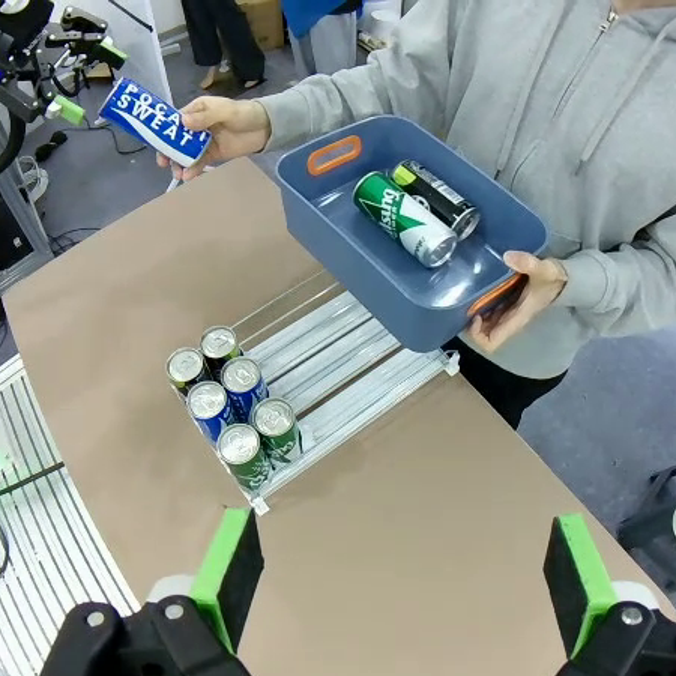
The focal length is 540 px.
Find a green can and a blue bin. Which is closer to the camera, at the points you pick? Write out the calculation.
Green can: at (380, 199), depth ≈ 60.5 cm
Blue bin: at (422, 307), depth ≈ 50.4 cm
Compare the depths: 50.4 < 60.5
Answer: blue bin
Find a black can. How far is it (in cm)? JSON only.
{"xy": [443, 202], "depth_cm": 60.2}
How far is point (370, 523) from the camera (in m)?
0.732
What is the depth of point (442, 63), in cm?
64.9
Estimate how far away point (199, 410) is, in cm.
64.3
